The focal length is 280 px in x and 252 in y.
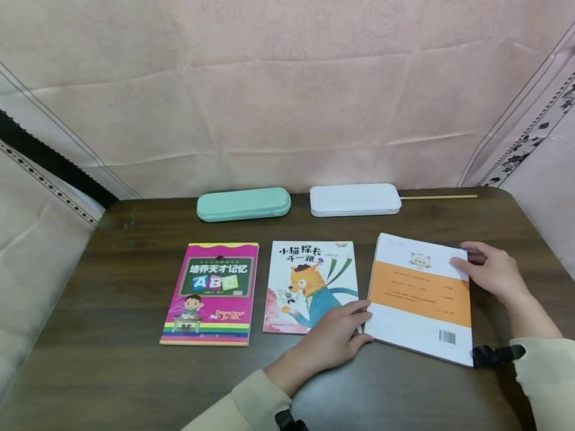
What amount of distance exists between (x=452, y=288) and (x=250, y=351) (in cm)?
38.6

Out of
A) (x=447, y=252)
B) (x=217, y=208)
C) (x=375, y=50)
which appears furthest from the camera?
(x=217, y=208)

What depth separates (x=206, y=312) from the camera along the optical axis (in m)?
0.520

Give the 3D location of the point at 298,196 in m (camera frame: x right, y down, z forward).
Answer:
(0.027, -0.052, 0.707)

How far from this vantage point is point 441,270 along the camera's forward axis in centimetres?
55.7

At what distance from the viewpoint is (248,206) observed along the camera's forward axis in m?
0.654

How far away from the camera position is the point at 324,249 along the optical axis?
0.605m

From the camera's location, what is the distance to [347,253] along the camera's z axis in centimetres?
59.3

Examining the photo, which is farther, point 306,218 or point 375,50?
point 306,218

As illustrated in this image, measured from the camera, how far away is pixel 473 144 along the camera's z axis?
0.613m

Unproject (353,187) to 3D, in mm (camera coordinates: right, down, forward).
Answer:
(158, -75, 690)

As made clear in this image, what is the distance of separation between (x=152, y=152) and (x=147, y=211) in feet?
0.674

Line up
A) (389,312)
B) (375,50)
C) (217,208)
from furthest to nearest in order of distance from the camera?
(217,208) > (389,312) > (375,50)

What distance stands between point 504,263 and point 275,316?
399mm

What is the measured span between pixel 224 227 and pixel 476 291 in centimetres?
52.9

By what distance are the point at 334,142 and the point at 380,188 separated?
0.637ft

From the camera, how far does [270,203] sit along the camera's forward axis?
653 mm

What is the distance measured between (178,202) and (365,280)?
0.504 m

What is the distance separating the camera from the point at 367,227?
639 mm

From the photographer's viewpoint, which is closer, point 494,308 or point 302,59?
point 302,59

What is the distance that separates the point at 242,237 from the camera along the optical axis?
63.2cm

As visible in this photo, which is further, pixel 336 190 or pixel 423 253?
pixel 336 190

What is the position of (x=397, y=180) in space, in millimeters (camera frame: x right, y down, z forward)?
(263, -92, 690)
